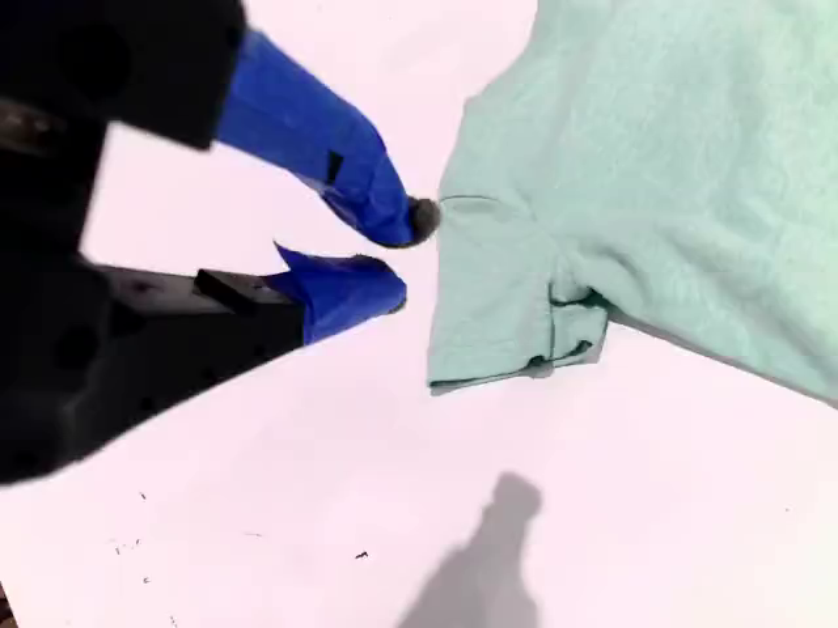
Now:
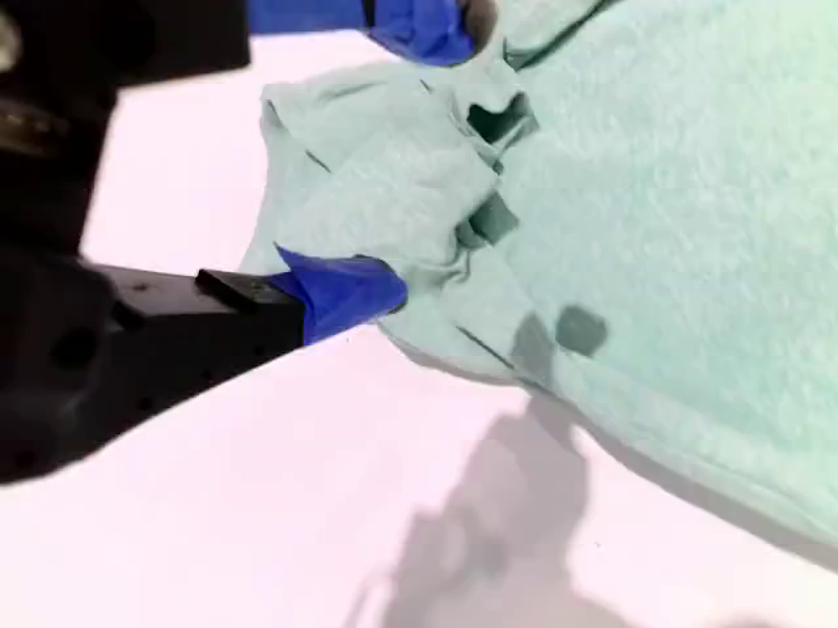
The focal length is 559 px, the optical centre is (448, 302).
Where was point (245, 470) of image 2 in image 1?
[343, 387]
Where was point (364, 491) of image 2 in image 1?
[476, 430]
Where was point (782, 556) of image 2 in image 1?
out of view
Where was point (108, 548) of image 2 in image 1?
[161, 436]
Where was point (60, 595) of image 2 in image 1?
[88, 475]
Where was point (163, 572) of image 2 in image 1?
[213, 471]
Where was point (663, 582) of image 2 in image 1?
out of view
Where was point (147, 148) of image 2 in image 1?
[344, 84]
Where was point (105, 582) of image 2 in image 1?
[144, 470]
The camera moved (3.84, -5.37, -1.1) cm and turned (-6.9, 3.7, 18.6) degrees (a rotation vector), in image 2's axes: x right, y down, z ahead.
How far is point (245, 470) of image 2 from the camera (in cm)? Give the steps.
In image 1: (343, 387)
Lens distortion: too large to triangulate
Depth by eye ≈ 24.2 cm
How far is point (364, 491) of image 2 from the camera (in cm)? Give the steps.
In image 1: (476, 430)
Lens distortion: too large to triangulate
Depth by eye ≈ 20.4 cm
